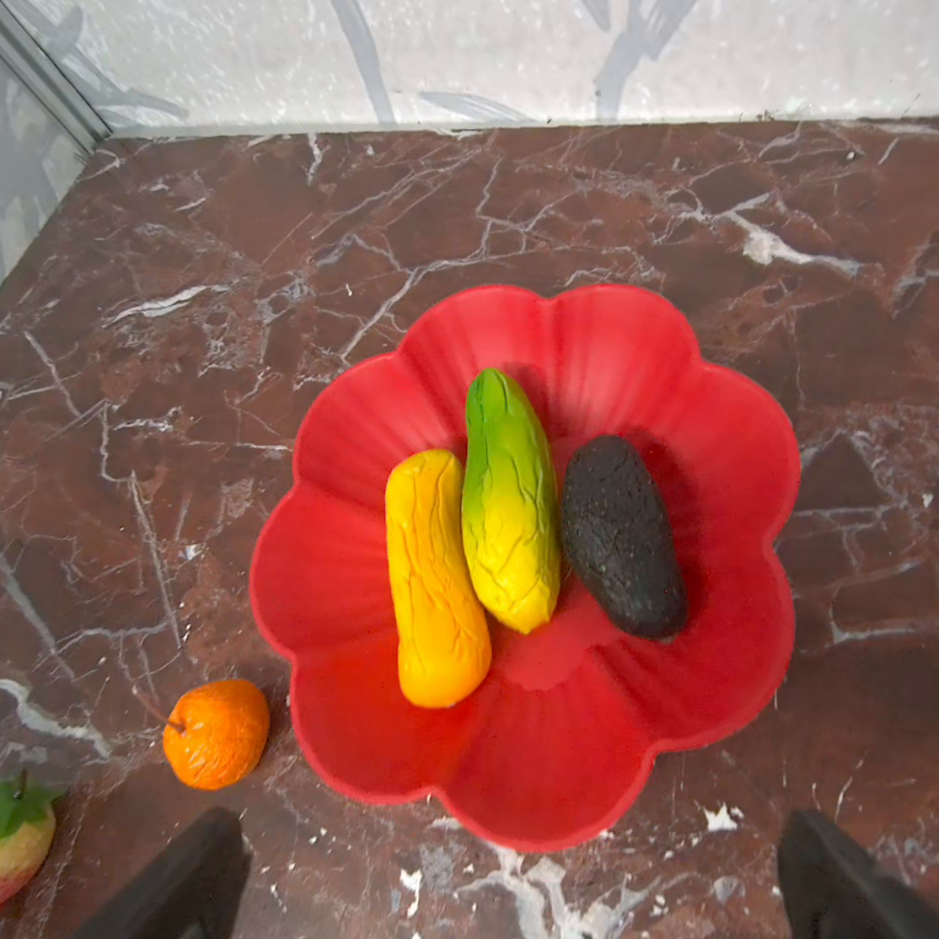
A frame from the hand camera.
To grasp the dark avocado at column 623, row 533, what opening width is needed?
Approx. 5 cm
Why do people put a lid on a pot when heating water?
It traps heat so the water boils faster.
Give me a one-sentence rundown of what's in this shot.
A scalloped red bowl with three elongated fake fruits or vegetables sits on a brown marble-look surface, with two smaller fake fruits off to the left and dark gripper tips at the bottom edge.
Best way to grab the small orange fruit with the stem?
Grip gently around its body, not the stem.
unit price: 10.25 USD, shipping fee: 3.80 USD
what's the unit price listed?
10.25 USD
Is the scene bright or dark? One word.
Bright
